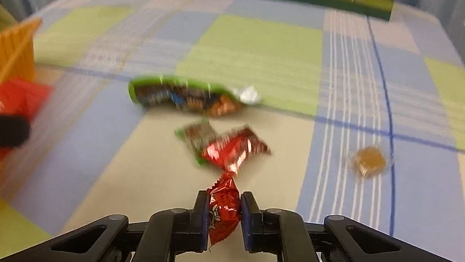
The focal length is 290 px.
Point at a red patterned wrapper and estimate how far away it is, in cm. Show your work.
Pixel: (232, 147)
Opposite edges: (213, 164), (257, 136)
Apparent size = √((257 − 213)² + (164 − 136)²) = 52 px
True size ≈ 3.9 cm
Distance = focal length × true size / apparent size = 290 × 3.9 / 52 = 21.8 cm
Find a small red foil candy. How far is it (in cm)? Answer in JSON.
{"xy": [224, 208], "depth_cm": 13.9}
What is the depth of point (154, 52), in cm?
32.6
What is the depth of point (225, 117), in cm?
24.8
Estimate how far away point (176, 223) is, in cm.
9.3
